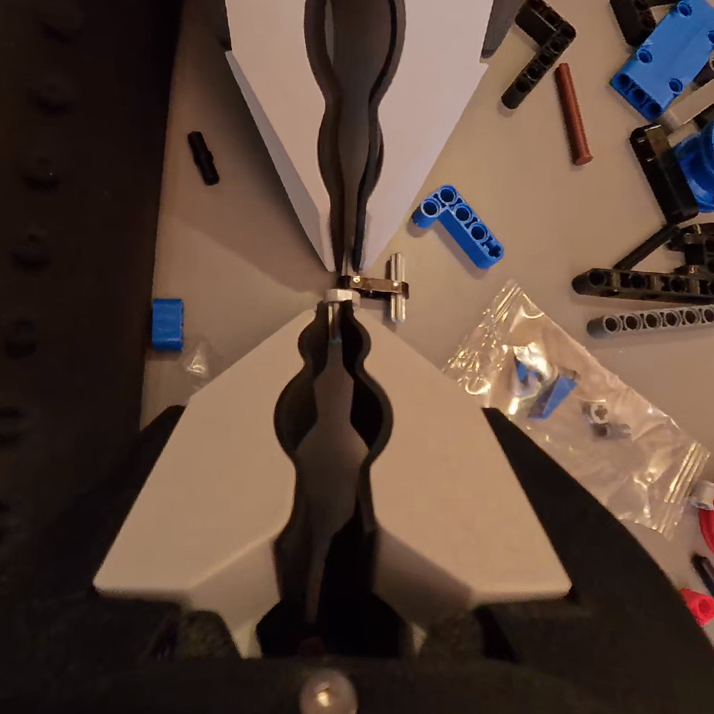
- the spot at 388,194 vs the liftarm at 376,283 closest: spot at 388,194
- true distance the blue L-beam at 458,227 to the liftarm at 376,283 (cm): 3.5
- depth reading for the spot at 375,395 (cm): 10.0
